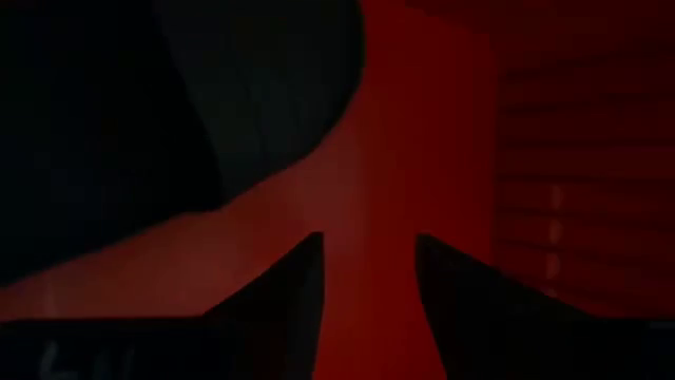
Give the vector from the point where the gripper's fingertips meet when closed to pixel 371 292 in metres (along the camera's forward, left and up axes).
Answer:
(0.127, -0.012, -0.050)

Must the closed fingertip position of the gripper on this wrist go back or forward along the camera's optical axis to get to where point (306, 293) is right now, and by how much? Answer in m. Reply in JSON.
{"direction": "back", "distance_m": 0.036}

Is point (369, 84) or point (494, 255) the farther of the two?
point (494, 255)

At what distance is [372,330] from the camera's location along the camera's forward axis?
240mm

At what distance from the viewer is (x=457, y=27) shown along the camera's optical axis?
0.870 ft

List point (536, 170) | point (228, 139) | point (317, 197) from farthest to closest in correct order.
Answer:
point (536, 170) → point (317, 197) → point (228, 139)

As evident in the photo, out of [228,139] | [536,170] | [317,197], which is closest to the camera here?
[228,139]

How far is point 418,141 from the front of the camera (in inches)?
9.87

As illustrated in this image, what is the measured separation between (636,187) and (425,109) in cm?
16.3

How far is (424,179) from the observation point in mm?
260

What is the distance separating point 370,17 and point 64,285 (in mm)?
210

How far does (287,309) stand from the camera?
0.06 metres

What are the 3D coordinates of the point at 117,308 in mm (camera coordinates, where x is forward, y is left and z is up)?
(143, 94, -49)

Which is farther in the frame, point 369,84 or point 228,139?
point 369,84

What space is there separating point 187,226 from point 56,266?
1.92 inches

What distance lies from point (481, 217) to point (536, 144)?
0.08 metres

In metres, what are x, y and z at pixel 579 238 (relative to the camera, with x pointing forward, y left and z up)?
(0.276, -0.196, -0.037)

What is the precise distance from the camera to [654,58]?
22.9cm

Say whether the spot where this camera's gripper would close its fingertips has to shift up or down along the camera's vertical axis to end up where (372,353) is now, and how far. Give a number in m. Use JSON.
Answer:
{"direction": "down", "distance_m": 0.095}

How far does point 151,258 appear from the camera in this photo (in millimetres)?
150

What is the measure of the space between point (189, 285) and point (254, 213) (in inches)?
1.81

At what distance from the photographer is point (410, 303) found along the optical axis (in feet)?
0.86

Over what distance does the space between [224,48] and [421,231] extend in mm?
192

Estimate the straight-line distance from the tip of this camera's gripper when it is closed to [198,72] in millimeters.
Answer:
85

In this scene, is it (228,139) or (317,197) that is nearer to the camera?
(228,139)

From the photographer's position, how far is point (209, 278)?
0.17m

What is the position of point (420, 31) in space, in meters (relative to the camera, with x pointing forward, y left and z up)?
(0.242, -0.057, 0.115)
